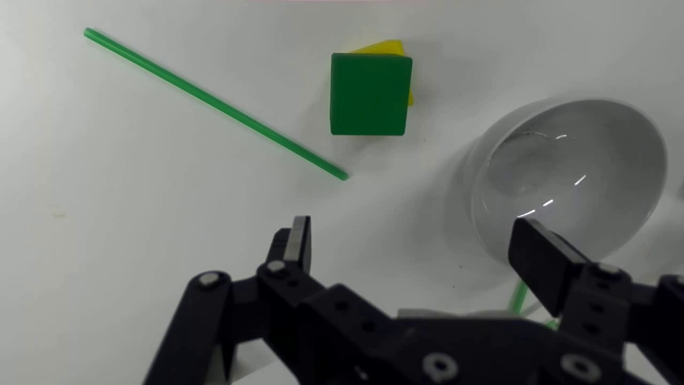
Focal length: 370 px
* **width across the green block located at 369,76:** 5.2 centimetres
